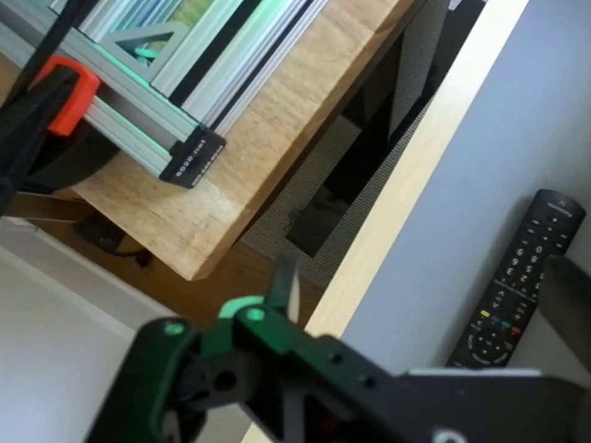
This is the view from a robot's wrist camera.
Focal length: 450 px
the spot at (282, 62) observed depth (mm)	285
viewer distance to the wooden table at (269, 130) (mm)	283
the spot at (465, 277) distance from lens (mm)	450
